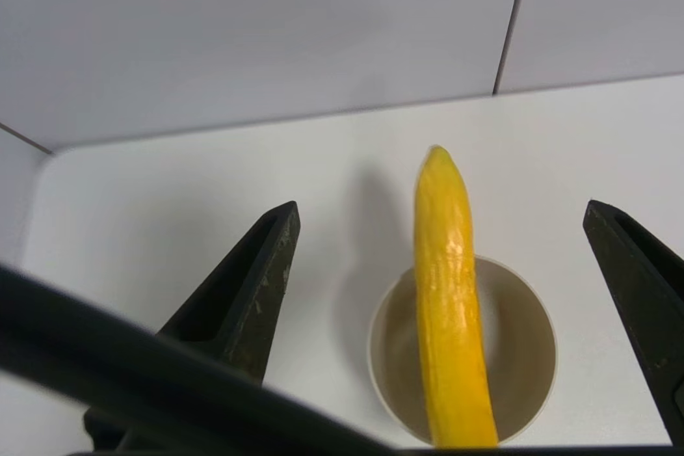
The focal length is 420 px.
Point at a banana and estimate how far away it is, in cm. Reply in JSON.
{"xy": [448, 299], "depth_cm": 22.2}
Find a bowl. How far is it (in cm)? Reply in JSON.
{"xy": [526, 339], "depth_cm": 27.7}
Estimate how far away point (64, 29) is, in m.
0.263
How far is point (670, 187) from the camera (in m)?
0.337
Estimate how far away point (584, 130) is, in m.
0.359
